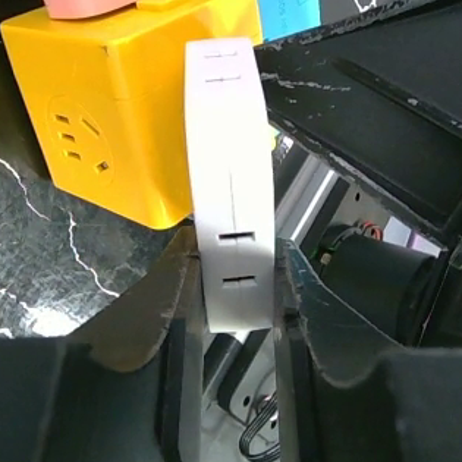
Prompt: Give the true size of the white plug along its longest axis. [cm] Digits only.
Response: 7.0

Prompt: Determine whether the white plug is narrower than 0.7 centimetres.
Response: no

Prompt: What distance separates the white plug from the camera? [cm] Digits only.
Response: 11.7

